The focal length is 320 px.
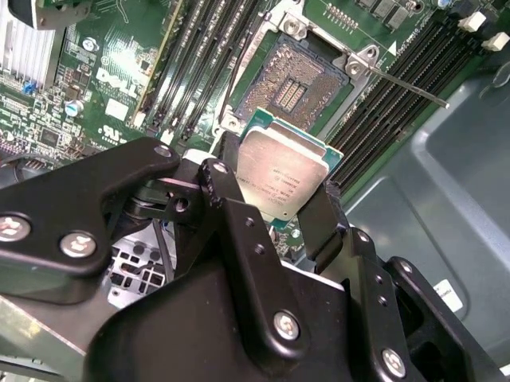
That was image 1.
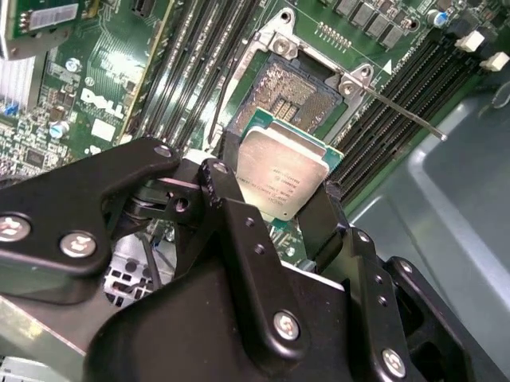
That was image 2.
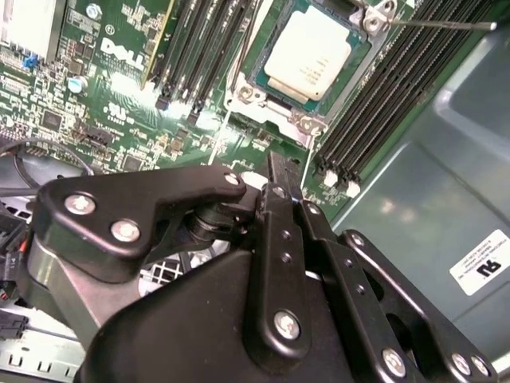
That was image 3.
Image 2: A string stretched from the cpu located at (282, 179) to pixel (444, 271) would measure 10 cm.
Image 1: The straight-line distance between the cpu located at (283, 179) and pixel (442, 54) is 13 cm.
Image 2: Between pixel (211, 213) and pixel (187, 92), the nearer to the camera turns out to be pixel (211, 213).
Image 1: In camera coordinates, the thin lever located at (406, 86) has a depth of 16 cm.
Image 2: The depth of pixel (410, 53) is 18 cm.
